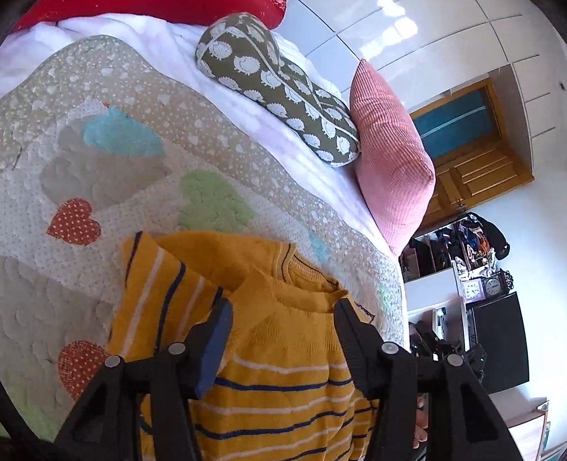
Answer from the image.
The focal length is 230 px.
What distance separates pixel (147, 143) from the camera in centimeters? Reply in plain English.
Looking through the camera, pixel (147, 143) is about 19.3 centimetres away.
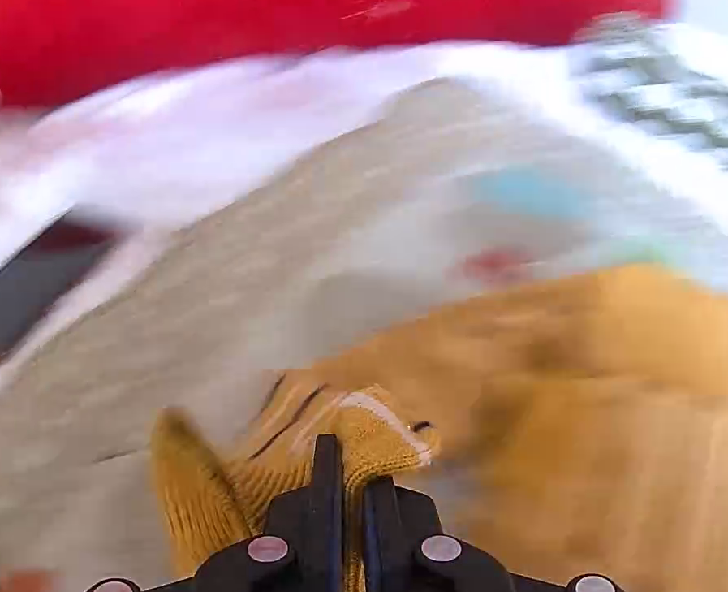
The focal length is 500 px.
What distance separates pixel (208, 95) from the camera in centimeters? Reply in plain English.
Looking through the camera, pixel (208, 95) is about 51.6 centimetres away.
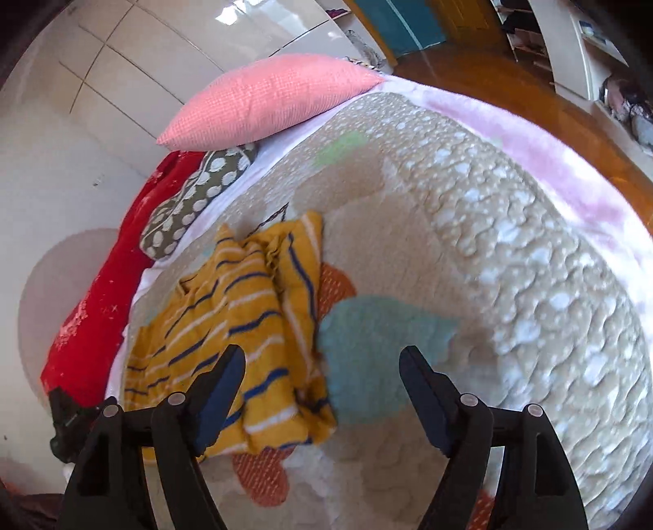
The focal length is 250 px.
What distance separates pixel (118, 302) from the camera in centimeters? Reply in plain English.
Looking through the camera, pixel (118, 302) is about 62.5 centimetres away.
